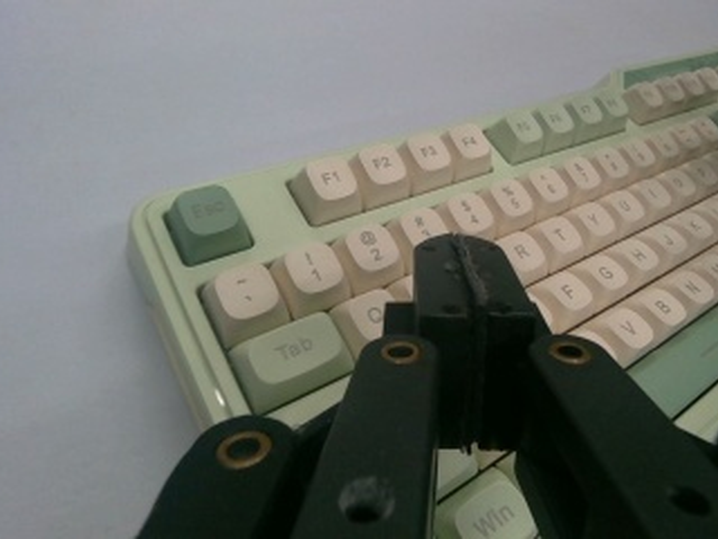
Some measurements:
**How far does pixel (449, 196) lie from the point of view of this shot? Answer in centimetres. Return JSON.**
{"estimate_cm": 16.8}

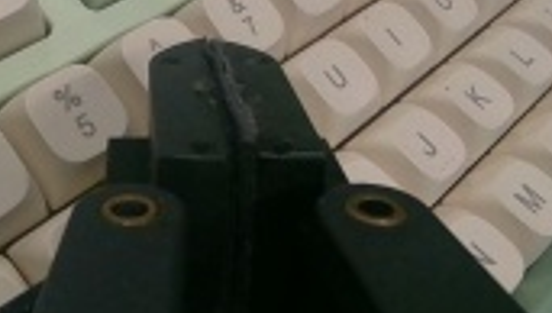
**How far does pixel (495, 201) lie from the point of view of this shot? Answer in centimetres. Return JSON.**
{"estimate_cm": 13.5}

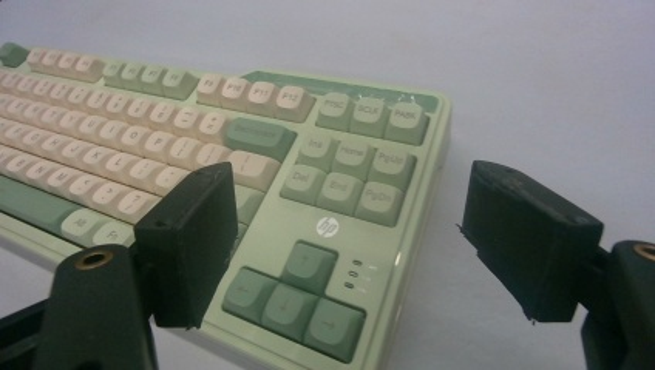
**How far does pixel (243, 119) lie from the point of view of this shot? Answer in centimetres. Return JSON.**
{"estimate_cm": 18.4}

